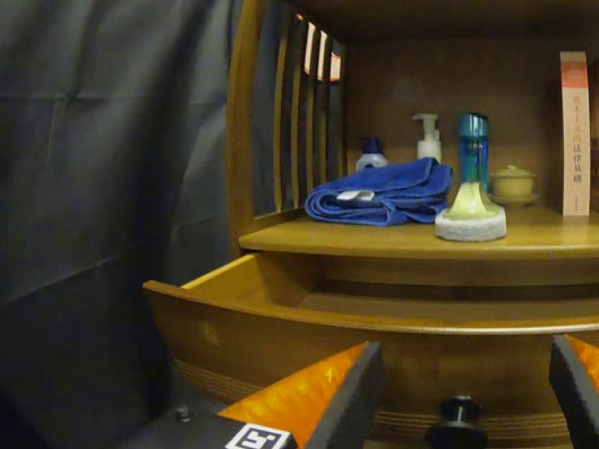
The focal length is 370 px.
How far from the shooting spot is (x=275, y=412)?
0.104 metres

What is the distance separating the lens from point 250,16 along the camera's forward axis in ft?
1.399

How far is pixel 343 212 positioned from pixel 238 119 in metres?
0.200

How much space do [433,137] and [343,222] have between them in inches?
11.22

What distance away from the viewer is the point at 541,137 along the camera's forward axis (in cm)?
56.5

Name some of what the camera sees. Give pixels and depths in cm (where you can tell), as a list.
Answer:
- teal bottle (471, 175)
- blue towel (382, 191): 49.1 cm
- drawer (475, 345)

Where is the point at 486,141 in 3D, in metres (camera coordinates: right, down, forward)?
(0.318, -0.168, 0.570)

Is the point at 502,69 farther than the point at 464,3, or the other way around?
the point at 502,69

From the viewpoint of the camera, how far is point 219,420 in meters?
0.091

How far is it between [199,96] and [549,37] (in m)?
1.040

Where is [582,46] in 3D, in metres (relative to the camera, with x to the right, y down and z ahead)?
(0.509, -0.411, 0.483)

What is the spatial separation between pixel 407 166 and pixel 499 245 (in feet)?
0.788

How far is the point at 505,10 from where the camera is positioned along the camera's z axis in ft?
1.451

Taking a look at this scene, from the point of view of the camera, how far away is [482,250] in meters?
0.323

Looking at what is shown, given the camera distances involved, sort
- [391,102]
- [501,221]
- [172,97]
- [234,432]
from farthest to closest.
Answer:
1. [172,97]
2. [391,102]
3. [501,221]
4. [234,432]

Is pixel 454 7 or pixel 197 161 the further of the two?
pixel 197 161

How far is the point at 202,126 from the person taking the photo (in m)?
1.167

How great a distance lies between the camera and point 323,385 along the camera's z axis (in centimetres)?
12.2
